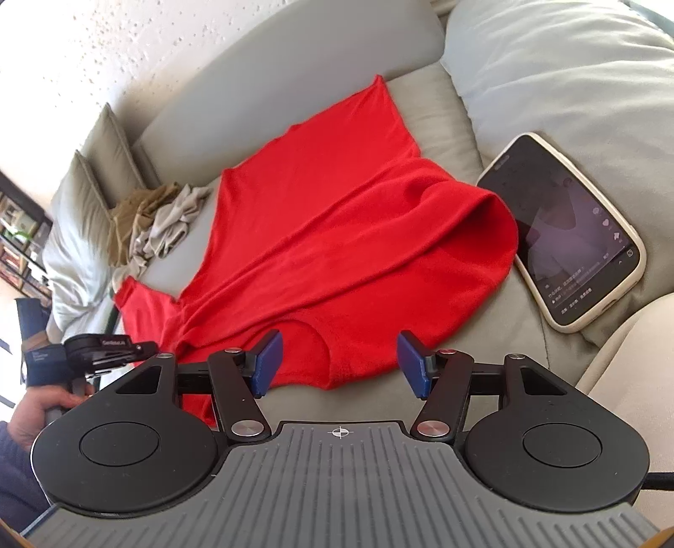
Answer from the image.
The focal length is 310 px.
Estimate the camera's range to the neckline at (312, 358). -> 23.6 cm
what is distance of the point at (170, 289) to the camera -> 50.7 cm
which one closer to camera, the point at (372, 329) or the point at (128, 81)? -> the point at (372, 329)
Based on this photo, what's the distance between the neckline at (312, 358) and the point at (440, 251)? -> 12.6 cm
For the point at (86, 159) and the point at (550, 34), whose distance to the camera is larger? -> the point at (86, 159)
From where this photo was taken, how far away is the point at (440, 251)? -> 22.5 cm
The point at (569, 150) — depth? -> 18.6 cm
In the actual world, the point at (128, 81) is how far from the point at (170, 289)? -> 75.2 cm
